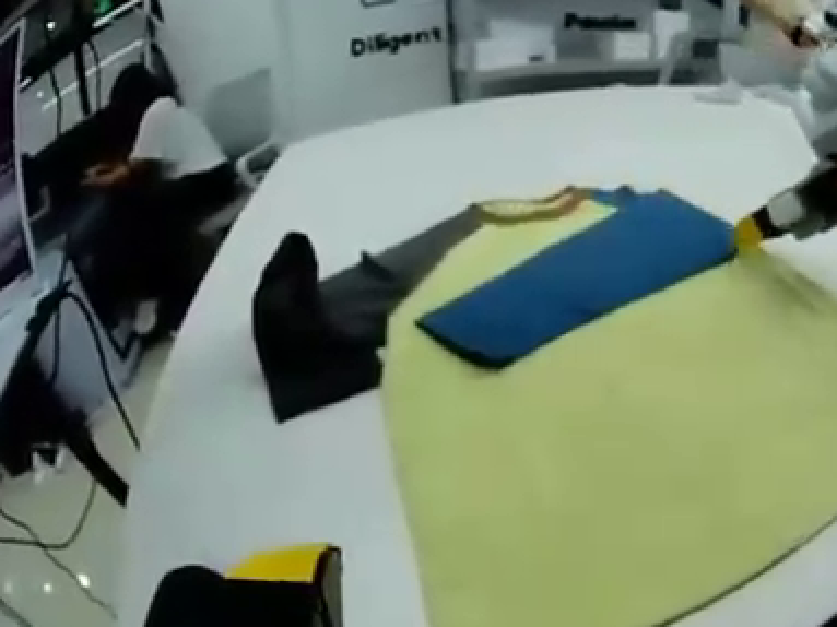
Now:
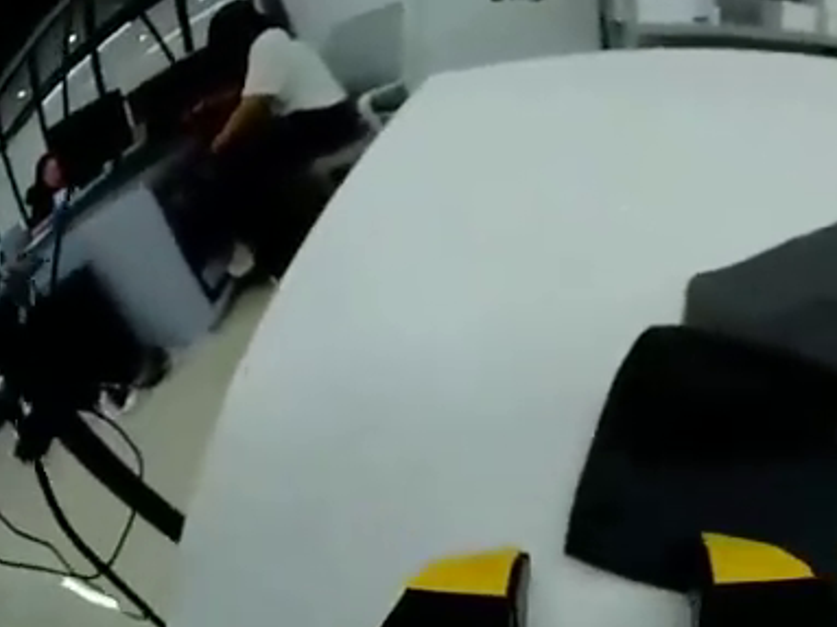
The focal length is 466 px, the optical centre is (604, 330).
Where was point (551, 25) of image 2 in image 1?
[406, 75]
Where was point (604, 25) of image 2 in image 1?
[452, 72]
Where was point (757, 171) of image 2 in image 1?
[466, 198]
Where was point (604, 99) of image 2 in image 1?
[398, 159]
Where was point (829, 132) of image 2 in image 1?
[548, 158]
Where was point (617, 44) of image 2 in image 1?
[462, 92]
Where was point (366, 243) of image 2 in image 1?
[241, 270]
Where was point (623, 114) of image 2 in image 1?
[405, 170]
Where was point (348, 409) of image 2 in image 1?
[232, 340]
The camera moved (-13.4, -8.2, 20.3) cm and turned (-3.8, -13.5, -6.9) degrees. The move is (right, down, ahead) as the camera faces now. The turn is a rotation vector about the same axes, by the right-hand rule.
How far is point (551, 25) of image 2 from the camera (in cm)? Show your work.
Match in image 1: (406, 75)
Lens distortion: too large to triangulate
Depth by eye ≈ 204.6 cm
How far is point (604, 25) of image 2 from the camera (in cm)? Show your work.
Match in image 1: (452, 72)
Lens distortion: too large to triangulate
Depth by eye ≈ 209.8 cm
